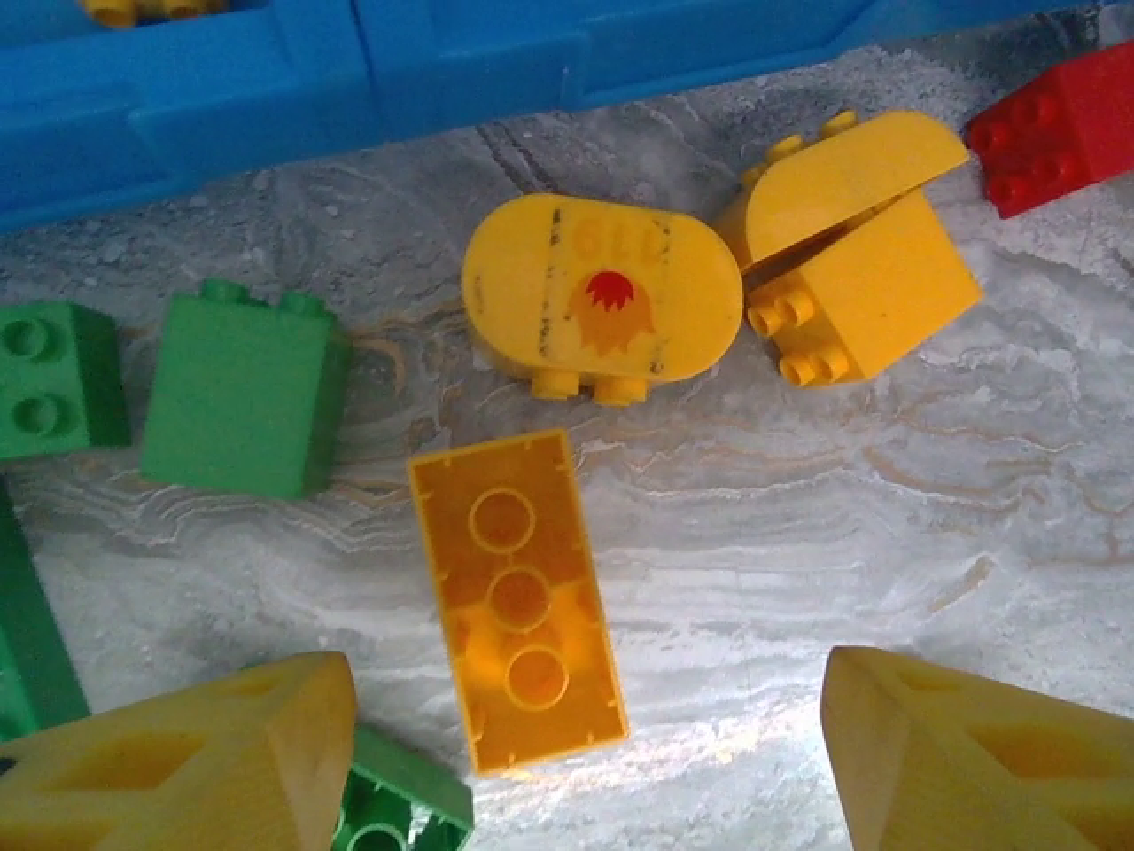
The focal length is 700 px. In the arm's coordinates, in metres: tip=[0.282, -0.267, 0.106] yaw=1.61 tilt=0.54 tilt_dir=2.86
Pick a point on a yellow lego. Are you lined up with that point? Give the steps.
Yellow lego: pixel (498, 504)
Spot straight below the gripper: (542, 619)
Error right in the image ≈ -0.009 m
Error up in the image ≈ 0.022 m
Image right, in the arm's axes = (cos(yaw), sin(yaw)) = (cos(1.61), sin(1.61)) = (-0.039, 0.999)
Image up, in the arm's axes = (-sin(yaw), cos(yaw)) = (-0.999, -0.039)
Move = error right · image right + error up · image up = -0.009 · (-0.039, 0.999) + 0.022 · (-0.999, -0.039) = (-0.022, -0.010) m
Target = tip + move = (0.282, -0.267) + (-0.022, -0.010) = (0.260, -0.277) m
Length of the move = √((-0.022)² + (-0.010)²) = 0.024 m
Lined up (within 0.02 m)? 0.024 ≥ 0.02, so no
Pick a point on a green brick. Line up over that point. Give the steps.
Green brick: pixel (250, 385)
Spot straight below the gripper: (542, 619)
Error right in the image ≈ -0.058 m
Error up in the image ≈ 0.046 m
Image right, in the arm's axes = (cos(yaw), sin(yaw)) = (cos(1.61), sin(1.61)) = (-0.039, 0.999)
Image up, in the arm's axes = (-sin(yaw), cos(yaw)) = (-0.999, -0.039)
Move = error right · image right + error up · image up = -0.058 · (-0.039, 0.999) + 0.046 · (-0.999, -0.039) = (-0.044, -0.060) m
Target = tip + move = (0.282, -0.267) + (-0.044, -0.060) = (0.238, -0.327) m
Length of the move = √((-0.044)² + (-0.060)²) = 0.074 m
Lined up before moving (within 0.02 m)? 0.074 ≥ 0.02, so no
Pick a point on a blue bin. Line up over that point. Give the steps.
Blue bin: pixel (116, 116)
Spot straight below the gripper: (542, 619)
Error right in the image ≈ -0.076 m
Error up in the image ≈ 0.090 m
Image right, in the arm's axes = (cos(yaw), sin(yaw)) = (cos(1.61), sin(1.61)) = (-0.039, 0.999)
Image up, in the arm's axes = (-sin(yaw), cos(yaw)) = (-0.999, -0.039)
Move = error right · image right + error up · image up = -0.076 · (-0.039, 0.999) + 0.090 · (-0.999, -0.039) = (-0.087, -0.079) m
Target = tip + move = (0.282, -0.267) + (-0.087, -0.079) = (0.195, -0.346) m
Length of the move = √((-0.087)² + (-0.079)²) = 0.118 m
Lined up before moving (within 0.02 m)? 0.118 ≥ 0.02, so no
